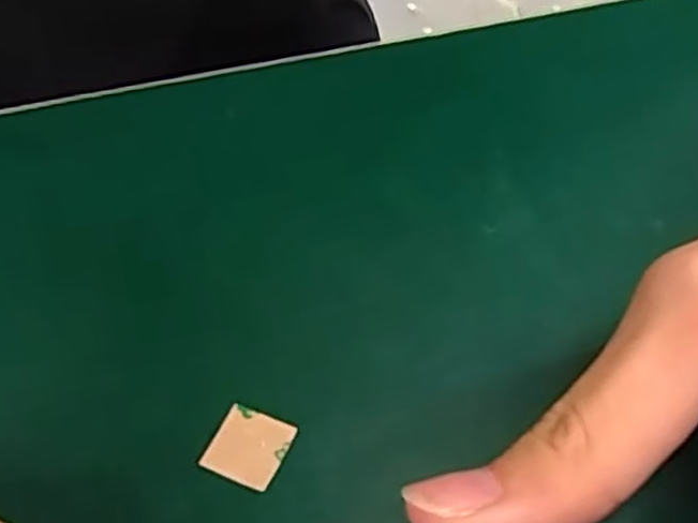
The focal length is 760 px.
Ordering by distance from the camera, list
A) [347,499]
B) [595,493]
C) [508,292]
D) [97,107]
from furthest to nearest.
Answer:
[97,107]
[508,292]
[347,499]
[595,493]

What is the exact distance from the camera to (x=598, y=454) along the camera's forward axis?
12.2 cm

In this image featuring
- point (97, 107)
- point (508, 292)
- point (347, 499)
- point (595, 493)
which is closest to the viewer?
point (595, 493)

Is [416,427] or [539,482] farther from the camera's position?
[416,427]

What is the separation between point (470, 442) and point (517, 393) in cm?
1.6

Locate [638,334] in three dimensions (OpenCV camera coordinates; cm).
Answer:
(5.0, 1.3, 13.0)

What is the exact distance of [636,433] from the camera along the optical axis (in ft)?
0.406

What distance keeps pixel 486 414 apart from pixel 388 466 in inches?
0.93

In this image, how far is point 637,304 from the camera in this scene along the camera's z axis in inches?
5.33

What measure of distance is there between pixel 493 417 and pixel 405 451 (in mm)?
20

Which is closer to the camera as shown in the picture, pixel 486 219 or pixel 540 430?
pixel 540 430

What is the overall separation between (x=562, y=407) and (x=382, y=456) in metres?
0.043

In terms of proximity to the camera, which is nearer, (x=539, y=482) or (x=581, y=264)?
(x=539, y=482)

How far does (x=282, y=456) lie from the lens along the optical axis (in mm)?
162

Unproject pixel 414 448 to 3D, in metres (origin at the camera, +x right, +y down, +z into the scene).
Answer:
(0.014, 0.039, 0.159)

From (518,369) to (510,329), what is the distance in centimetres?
1.2

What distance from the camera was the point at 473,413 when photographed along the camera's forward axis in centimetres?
16.3

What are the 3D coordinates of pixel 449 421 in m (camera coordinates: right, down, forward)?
(0.021, 0.034, 0.161)

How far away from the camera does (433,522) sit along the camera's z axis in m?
0.124

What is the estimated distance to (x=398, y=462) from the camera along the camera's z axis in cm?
15.7

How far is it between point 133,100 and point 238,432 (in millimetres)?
110

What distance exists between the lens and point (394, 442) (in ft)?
0.526

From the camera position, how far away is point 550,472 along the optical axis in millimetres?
122
